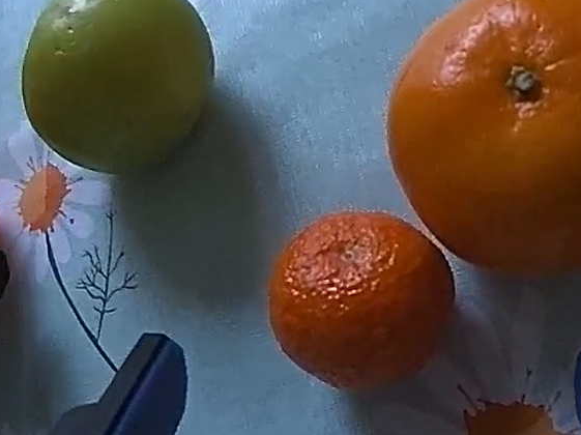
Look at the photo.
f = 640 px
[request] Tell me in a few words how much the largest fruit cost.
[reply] Can't tell its price from the photo.
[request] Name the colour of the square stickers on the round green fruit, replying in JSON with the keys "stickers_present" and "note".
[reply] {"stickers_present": false, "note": "The green fruit has no square stickers visible on it; its skin looks plain and smooth."}
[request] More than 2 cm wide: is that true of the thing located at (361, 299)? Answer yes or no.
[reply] Yes.
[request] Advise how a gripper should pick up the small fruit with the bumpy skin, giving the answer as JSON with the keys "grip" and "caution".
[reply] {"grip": "Close the jaws gently around opposite sides of its widest part", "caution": "Avoid squeezing hard, as the fruit could bruise or split, and avoid bumping the bigger fruit beside it"}
